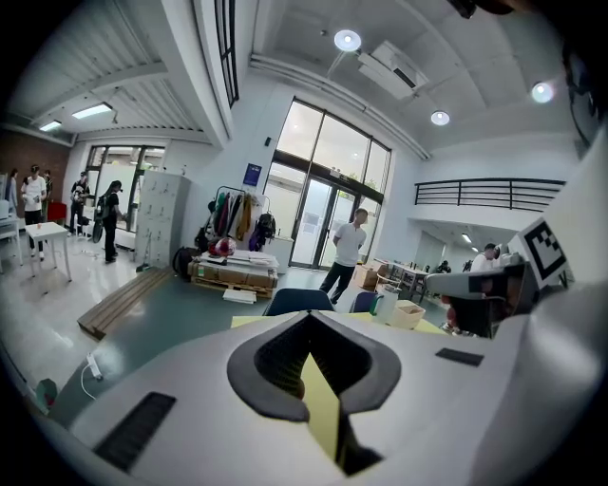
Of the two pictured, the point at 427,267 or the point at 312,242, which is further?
the point at 427,267

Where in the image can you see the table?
(322, 403)

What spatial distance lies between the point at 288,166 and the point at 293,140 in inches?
28.39

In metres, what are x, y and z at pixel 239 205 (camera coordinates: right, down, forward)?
(-1.184, -0.653, 2.400)

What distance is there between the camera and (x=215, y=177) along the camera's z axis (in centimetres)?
255.9

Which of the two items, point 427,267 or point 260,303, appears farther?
point 427,267

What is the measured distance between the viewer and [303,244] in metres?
3.758

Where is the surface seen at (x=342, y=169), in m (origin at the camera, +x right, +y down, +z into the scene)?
(1.014, -2.020, 3.685)

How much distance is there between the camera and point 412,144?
3.579 meters

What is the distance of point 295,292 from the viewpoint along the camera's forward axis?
2.356 feet

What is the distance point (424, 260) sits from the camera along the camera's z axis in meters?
4.794

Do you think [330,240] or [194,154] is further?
[330,240]

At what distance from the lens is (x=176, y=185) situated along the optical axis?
2001 millimetres

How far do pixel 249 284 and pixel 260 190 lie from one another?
1.975 meters

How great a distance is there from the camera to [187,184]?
2302mm

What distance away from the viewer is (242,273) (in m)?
1.893

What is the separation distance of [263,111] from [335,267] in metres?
3.709

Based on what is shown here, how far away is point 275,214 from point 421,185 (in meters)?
5.068
